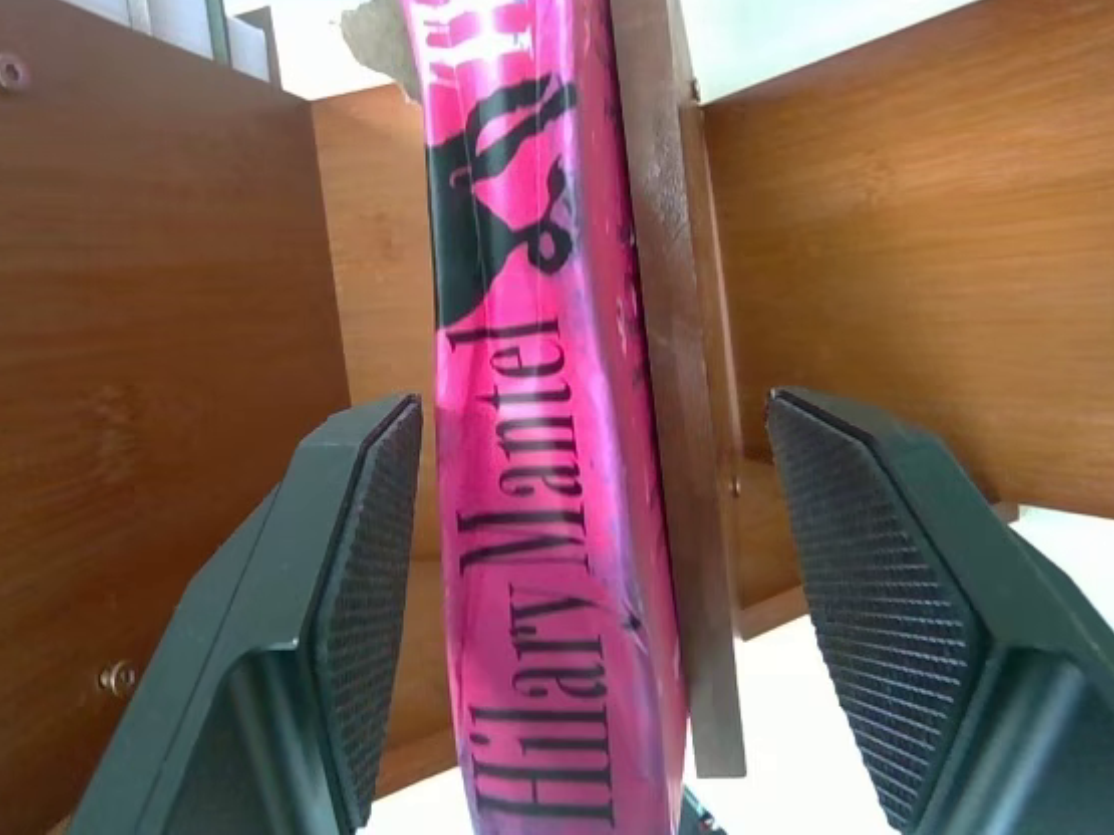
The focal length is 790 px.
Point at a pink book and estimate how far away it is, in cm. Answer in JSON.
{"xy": [552, 472], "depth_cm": 9.6}
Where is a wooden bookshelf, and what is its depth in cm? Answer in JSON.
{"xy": [119, 376], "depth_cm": 19.6}
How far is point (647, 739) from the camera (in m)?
0.096
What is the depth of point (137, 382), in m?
0.203
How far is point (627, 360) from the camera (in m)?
0.105
